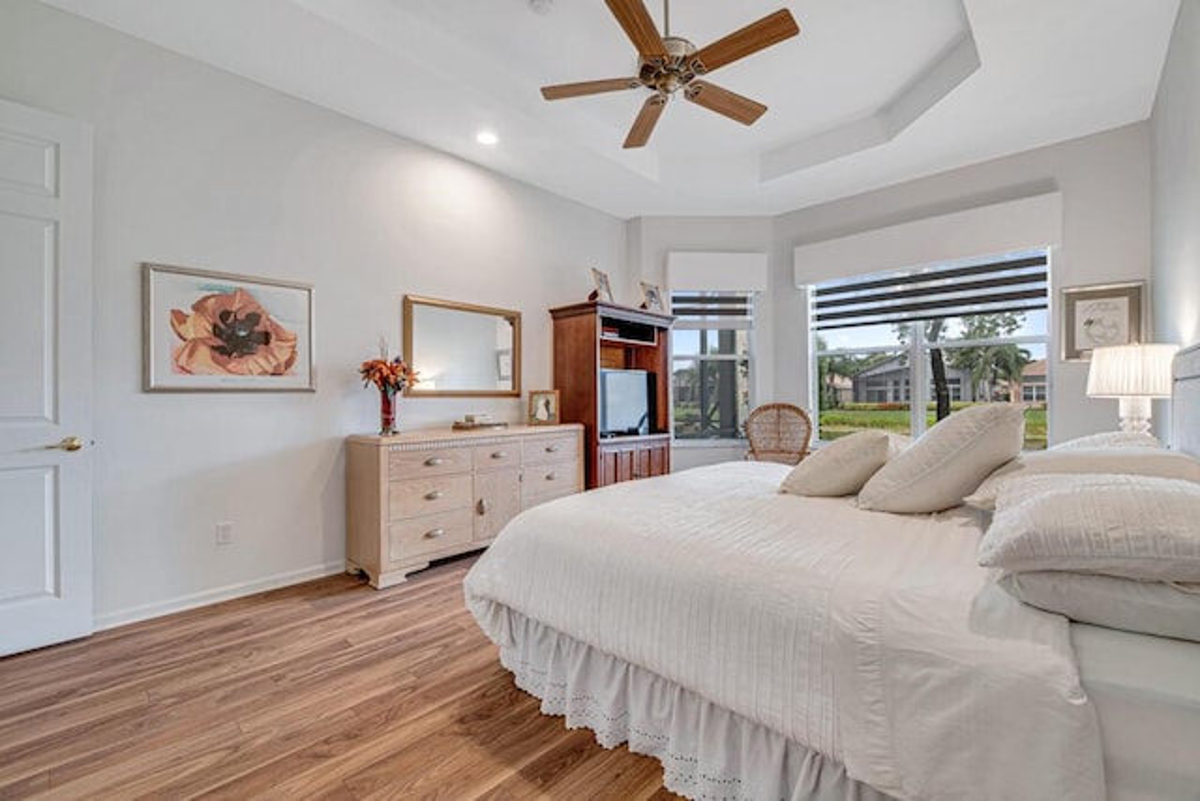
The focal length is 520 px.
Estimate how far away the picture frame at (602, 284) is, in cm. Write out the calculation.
Endpoints: (601, 270), (604, 301)
Real size ≈ 27.5 cm
Size in the image = √((604 - 601)² + (301 - 270)²) = 31 px
Depth = focal length · real size / size in the image = 520 · 27.5 / 31 = 461.3 cm
